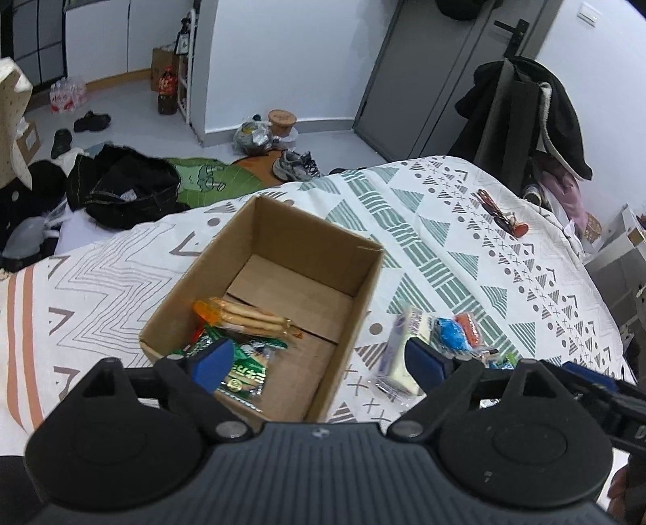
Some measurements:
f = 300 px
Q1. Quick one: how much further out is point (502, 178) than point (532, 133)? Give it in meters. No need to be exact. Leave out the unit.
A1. 0.13

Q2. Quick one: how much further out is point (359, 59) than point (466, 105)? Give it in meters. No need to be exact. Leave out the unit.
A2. 0.48

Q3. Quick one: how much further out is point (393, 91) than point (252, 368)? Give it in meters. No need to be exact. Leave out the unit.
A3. 1.14

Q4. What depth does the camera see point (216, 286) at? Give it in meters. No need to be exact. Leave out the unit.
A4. 0.31

